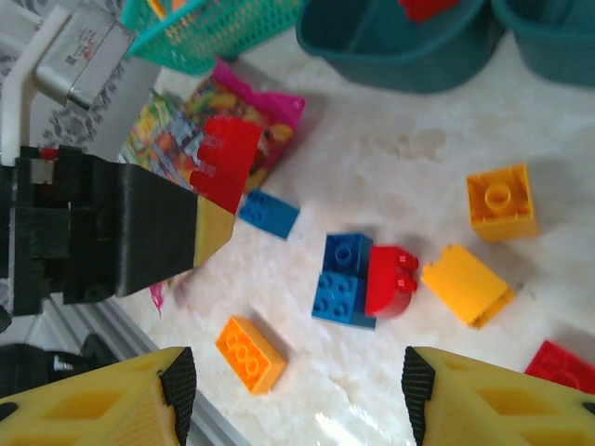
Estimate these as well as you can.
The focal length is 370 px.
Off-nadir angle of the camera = 42°
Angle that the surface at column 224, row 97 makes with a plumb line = 58°
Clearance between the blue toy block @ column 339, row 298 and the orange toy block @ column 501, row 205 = 75 millimetres
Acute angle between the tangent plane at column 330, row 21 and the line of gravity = 4°
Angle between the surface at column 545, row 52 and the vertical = 13°
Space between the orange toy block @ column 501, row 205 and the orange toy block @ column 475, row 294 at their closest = 11 millimetres
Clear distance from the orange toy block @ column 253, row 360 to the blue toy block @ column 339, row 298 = 61 millimetres
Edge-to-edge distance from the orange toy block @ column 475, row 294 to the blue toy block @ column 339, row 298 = 38 millimetres
